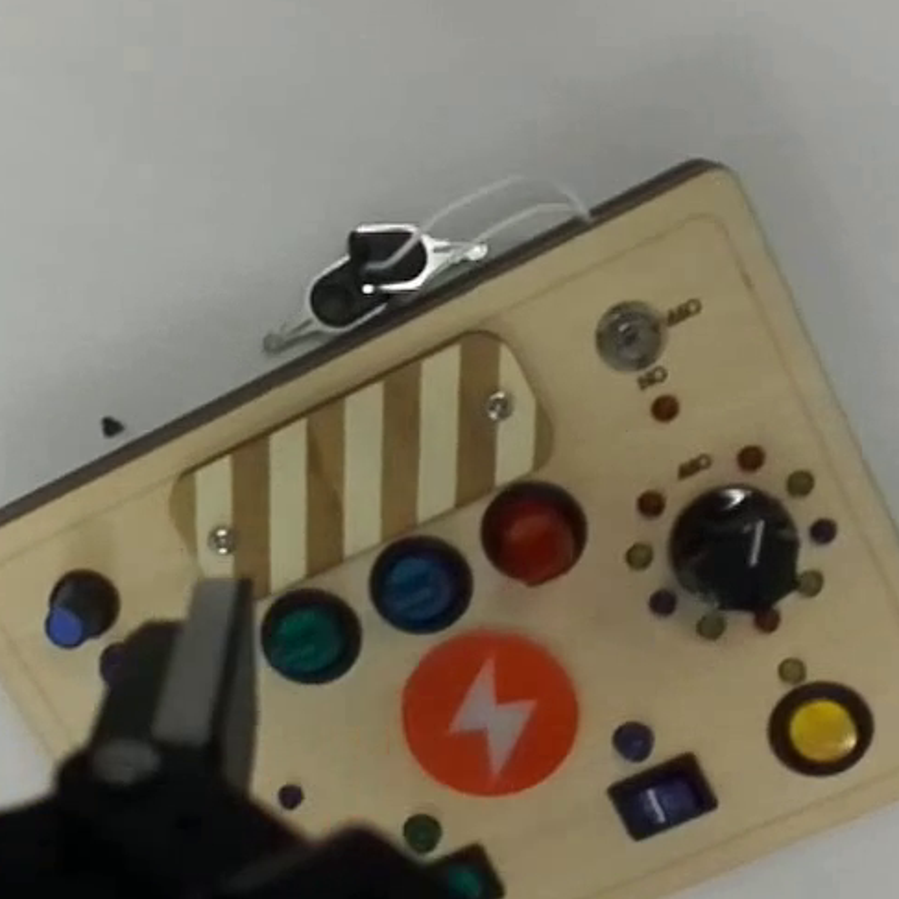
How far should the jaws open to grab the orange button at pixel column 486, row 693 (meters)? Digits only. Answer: 0.039
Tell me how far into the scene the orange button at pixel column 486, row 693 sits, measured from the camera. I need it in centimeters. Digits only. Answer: 30.4
